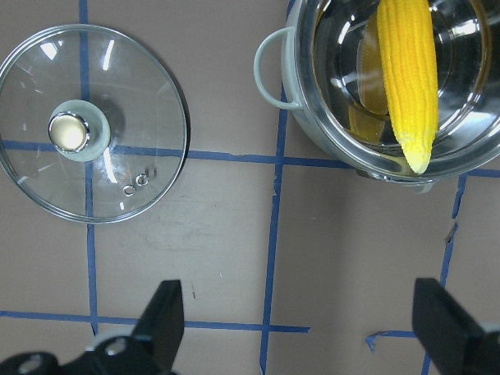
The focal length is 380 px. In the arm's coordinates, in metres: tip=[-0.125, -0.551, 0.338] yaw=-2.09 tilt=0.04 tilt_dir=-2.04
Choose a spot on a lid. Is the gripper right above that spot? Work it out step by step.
Lid: at (95, 122)
Going straight down, the gripper lands at: (273, 173)
Gap right in the picture ~ -0.198 m
Gap up in the picture ~ 0.068 m
Picture right, in the arm's axes = (cos(yaw), sin(yaw)) = (cos(-2.09), sin(-2.09)) = (-0.496, -0.868)
Picture up, in the arm's axes = (-sin(yaw), cos(yaw)) = (0.868, -0.496)
Move = gap right * picture right + gap up * picture up = -0.198 * (-0.496, -0.868) + 0.068 * (0.868, -0.496) = (0.157, 0.138) m
Target = tip + move = (-0.125, -0.551) + (0.157, 0.138) = (0.032, -0.413) m
Distance to move = sqrt(0.157**2 + 0.138**2) = 0.209 m
Lined up (within 0.02 m)? 0.209 >= 0.02, so no
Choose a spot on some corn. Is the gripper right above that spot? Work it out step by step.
Corn: at (407, 51)
Going straight down, the gripper lands at: (273, 173)
Gap right in the picture ~ 0.123 m
Gap up in the picture ~ 0.127 m
Picture right, in the arm's axes = (cos(yaw), sin(yaw)) = (cos(-2.09), sin(-2.09)) = (-0.496, -0.868)
Picture up, in the arm's axes = (-sin(yaw), cos(yaw)) = (0.868, -0.496)
Move = gap right * picture right + gap up * picture up = 0.123 * (-0.496, -0.868) + 0.127 * (0.868, -0.496) = (0.049, -0.170) m
Target = tip + move = (-0.125, -0.551) + (0.049, -0.170) = (-0.076, -0.721) m
Distance to move = sqrt(0.049**2 + (-0.170)**2) = 0.177 m
Lined up (within 0.02 m)? 0.177 >= 0.02, so no
